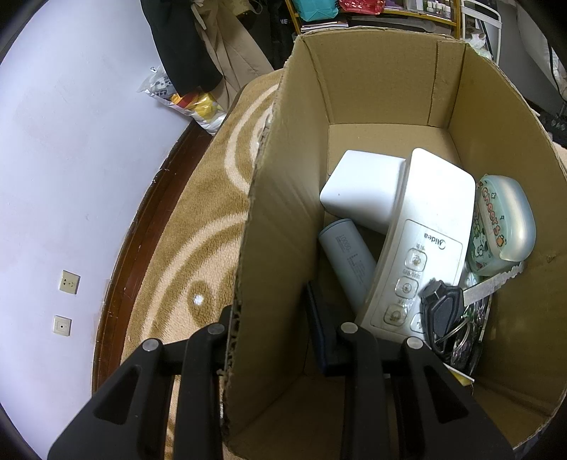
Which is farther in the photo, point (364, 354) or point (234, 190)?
point (234, 190)

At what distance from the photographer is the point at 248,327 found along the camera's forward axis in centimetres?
6.9

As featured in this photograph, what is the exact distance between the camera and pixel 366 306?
9.4 centimetres

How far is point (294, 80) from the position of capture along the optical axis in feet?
0.34

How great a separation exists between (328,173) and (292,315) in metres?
0.13

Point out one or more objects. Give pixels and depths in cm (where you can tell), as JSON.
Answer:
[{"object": "open cardboard box", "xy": [383, 81], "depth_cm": 14.2}, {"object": "white block", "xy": [361, 188], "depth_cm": 13.6}, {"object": "white wall", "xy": [71, 142]}, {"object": "plastic bag", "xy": [188, 103], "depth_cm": 75.1}, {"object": "pale blue power bank", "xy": [346, 262], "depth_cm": 12.8}]

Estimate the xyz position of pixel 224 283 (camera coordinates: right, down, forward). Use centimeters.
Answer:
(-5.1, 4.8, 19.2)

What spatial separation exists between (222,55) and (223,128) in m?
0.65

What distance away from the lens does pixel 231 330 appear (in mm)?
63

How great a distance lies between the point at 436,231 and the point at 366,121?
0.15 m

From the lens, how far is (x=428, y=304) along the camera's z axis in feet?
0.27

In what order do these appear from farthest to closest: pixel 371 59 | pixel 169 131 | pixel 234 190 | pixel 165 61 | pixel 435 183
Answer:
pixel 169 131 > pixel 165 61 > pixel 234 190 > pixel 371 59 > pixel 435 183

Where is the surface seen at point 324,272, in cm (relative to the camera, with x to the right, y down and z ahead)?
(3.2, 3.0, 15.4)

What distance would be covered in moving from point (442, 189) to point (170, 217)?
28.3cm

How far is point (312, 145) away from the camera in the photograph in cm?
13.6

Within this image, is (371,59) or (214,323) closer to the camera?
(214,323)

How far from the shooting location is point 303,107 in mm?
120

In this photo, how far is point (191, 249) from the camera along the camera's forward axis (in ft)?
0.73
